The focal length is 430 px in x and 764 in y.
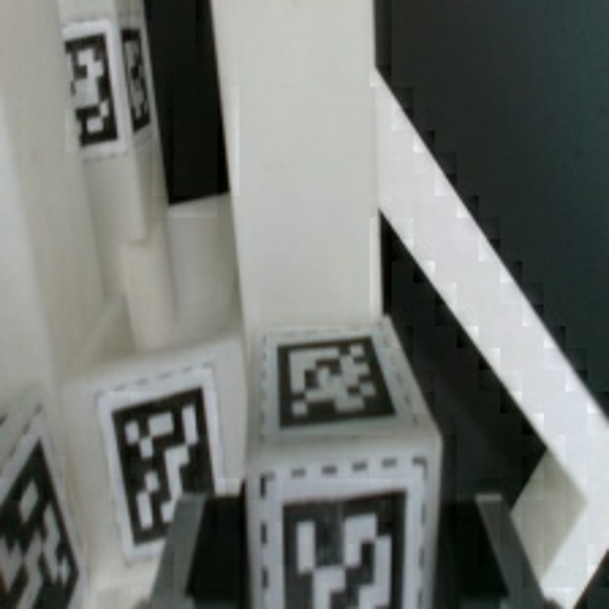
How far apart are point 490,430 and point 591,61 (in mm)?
106

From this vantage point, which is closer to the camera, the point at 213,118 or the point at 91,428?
the point at 91,428

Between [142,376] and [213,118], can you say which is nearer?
[142,376]

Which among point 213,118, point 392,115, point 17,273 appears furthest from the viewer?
point 213,118

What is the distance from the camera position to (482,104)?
7.49 inches

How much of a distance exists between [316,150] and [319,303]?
0.022 m

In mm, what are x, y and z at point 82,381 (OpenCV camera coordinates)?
(-56, 11, 106)

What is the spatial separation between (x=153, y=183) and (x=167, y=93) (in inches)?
1.30

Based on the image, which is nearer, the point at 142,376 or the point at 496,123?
the point at 142,376

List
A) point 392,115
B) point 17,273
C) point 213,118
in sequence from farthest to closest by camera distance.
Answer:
point 213,118, point 392,115, point 17,273

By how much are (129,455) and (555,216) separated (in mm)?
191

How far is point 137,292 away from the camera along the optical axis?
148mm

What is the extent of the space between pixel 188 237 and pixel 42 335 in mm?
64

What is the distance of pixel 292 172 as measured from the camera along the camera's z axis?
110 mm

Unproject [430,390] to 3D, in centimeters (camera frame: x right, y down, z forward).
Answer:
(6.1, 2.5, 21.3)

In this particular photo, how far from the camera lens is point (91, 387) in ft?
0.348

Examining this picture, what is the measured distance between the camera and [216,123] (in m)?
0.184

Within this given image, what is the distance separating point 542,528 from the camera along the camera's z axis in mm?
207

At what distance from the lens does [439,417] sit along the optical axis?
216 millimetres

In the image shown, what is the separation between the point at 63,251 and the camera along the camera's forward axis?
118mm

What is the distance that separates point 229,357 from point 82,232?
56mm

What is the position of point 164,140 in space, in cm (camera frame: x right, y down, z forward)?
(-6.1, -3.8, 18.3)

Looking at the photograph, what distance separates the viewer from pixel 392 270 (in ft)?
0.659
